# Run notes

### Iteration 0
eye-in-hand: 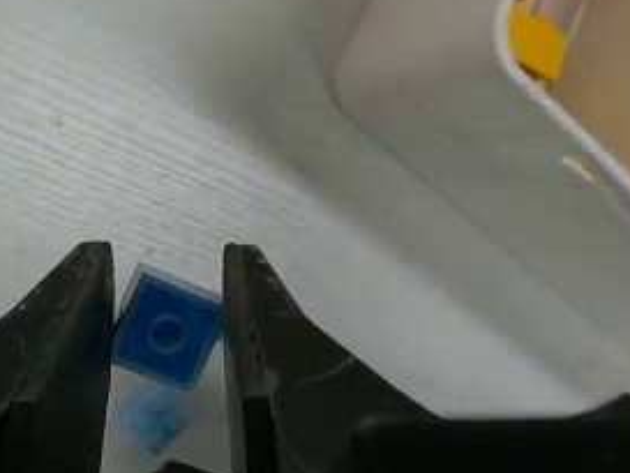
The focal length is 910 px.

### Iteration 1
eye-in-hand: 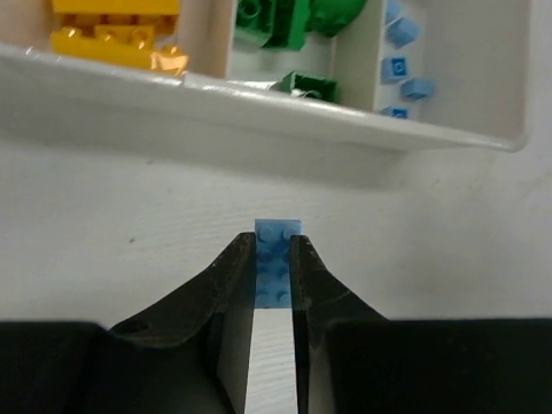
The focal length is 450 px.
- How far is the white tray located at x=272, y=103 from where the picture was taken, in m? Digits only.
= 0.203
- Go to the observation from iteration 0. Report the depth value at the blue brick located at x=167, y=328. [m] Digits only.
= 0.148
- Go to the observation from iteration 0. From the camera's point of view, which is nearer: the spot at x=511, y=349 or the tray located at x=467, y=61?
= tray located at x=467, y=61
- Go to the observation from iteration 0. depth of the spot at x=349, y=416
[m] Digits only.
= 0.080
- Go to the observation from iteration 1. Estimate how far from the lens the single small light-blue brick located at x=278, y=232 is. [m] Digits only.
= 0.152
